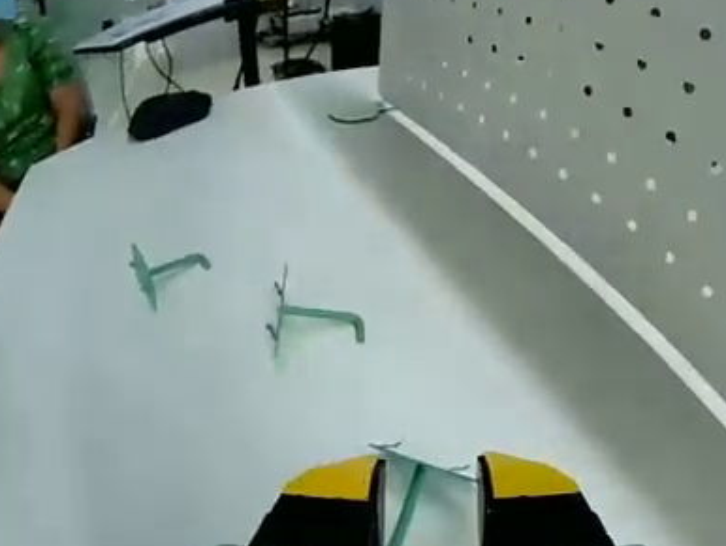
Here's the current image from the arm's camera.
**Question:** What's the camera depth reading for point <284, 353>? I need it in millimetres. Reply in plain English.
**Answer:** I'd say 180 millimetres.

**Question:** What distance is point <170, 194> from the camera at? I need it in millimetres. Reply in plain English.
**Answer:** Roughly 281 millimetres.

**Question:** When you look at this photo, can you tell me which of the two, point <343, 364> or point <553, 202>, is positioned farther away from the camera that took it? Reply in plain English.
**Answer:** That would be point <553, 202>.

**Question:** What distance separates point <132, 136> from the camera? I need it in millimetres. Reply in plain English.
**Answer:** Looks like 362 millimetres.

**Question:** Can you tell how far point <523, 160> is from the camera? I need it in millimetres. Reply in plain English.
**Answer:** 224 millimetres from the camera.

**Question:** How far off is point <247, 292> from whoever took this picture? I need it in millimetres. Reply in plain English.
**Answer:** I'd estimate 207 millimetres.

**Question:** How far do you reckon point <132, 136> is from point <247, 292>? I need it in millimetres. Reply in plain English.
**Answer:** It's about 292 millimetres.

